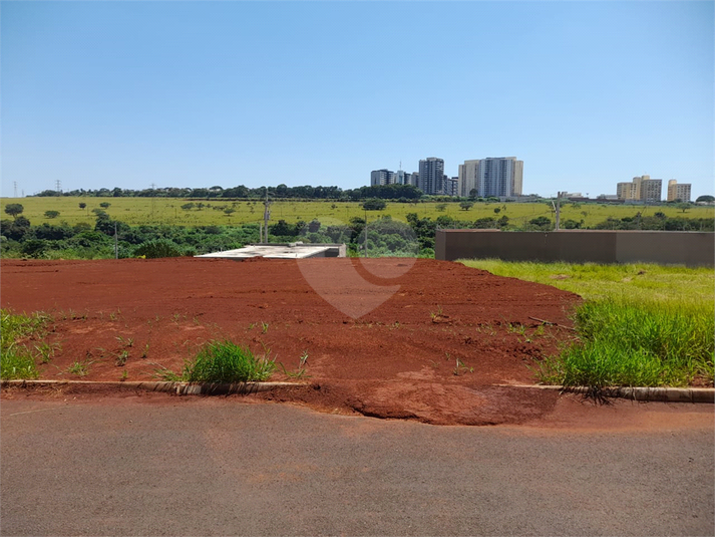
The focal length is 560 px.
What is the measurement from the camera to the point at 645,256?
20734 millimetres

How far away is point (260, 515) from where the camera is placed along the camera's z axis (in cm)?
343

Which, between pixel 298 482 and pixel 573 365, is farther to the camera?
pixel 573 365

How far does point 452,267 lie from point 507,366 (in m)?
9.39

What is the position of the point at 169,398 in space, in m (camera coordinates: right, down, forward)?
(-1.85, 1.28, 5.54)

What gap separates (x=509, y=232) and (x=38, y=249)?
74.1 feet

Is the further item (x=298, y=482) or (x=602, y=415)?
(x=602, y=415)

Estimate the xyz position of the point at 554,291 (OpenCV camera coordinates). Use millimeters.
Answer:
(3795, 445, 10852)

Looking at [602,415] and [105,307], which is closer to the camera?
[602,415]

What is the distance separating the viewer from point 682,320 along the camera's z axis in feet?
22.5

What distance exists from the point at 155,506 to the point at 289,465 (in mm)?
942

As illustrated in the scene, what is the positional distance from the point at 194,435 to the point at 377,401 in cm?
167

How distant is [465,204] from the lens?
52750 millimetres

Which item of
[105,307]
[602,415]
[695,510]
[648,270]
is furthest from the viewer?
[648,270]

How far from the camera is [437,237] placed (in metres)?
23.5

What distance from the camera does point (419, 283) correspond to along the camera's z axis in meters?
12.3

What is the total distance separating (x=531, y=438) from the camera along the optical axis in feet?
14.9

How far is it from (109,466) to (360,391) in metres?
2.33

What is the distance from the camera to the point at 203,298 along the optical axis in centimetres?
1009

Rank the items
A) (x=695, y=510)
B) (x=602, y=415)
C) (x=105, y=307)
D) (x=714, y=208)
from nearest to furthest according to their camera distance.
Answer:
(x=695, y=510) → (x=602, y=415) → (x=105, y=307) → (x=714, y=208)

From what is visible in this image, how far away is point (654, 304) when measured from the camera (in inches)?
315

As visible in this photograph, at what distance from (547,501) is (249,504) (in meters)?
1.89

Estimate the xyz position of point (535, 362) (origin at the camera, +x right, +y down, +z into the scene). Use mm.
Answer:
(2046, 1080, 6441)
